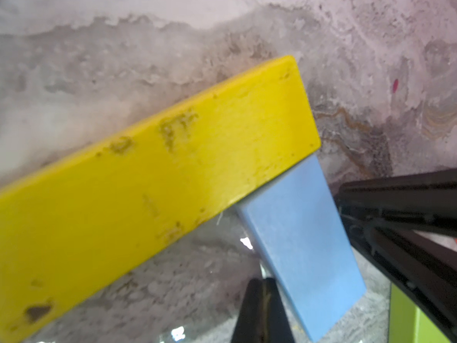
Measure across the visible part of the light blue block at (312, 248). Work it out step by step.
Physical size ≈ 2.9 cm
Endpoints: (270, 270), (345, 232)
Size in pixels = √((345 − 270)² + (270 − 232)²) = 84 px
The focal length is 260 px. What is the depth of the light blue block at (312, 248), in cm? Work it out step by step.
Distance = focal length × physical size / size in pixels = 260 × 2.9 / 84 = 9.0 cm
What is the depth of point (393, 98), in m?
0.113
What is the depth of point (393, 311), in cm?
13.2
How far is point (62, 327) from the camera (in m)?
0.072
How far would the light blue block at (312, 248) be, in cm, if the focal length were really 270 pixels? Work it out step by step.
Distance = focal length × physical size / size in pixels = 270 × 2.9 / 84 = 9.3 cm
